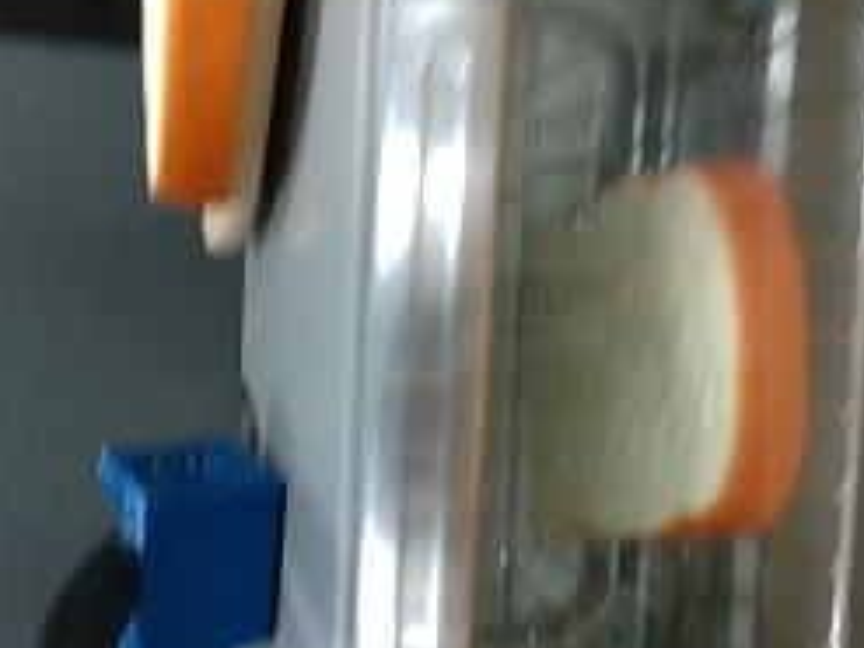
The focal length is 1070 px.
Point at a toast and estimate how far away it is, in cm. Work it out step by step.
Pixel: (669, 355)
Edge pixels: (664, 173), (664, 537)
Size in pixels = 537 - 173 = 364 px
Real size ≈ 10.0 cm
Distance from the camera = focal length * real size / size in pixels = 1070 * 10.0 / 364 = 29.4 cm
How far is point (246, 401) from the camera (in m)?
0.384
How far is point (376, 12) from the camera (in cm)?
23.2
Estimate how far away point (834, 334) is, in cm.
26.4
